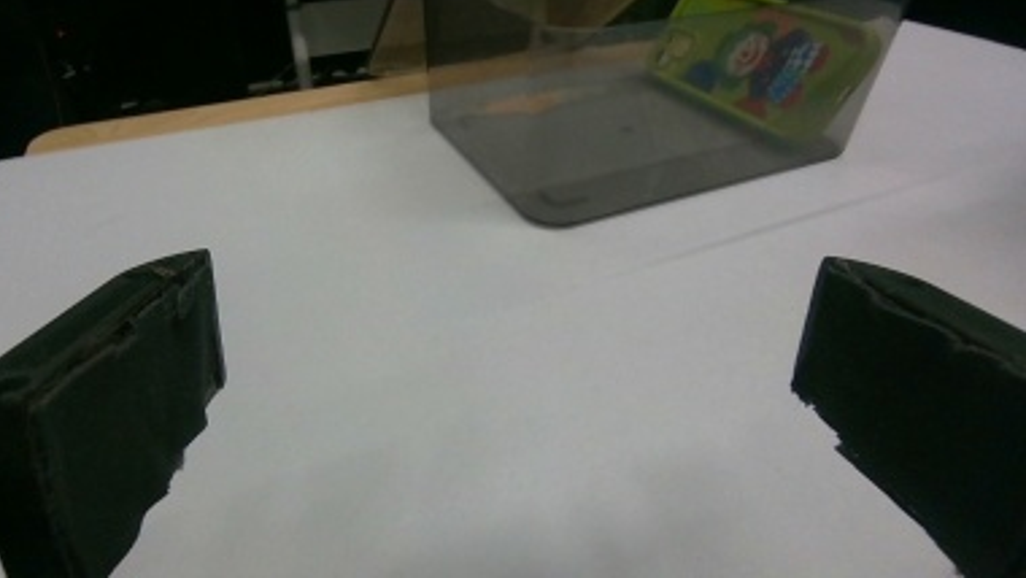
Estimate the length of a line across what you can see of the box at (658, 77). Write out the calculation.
Real size ≈ 25.3 cm
Opposite edges: (431, 94), (878, 62)
Size in the image = √((878 − 431)² + (94 − 62)²) = 448 px
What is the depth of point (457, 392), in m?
0.212
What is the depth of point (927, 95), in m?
0.437
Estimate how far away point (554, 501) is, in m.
0.178
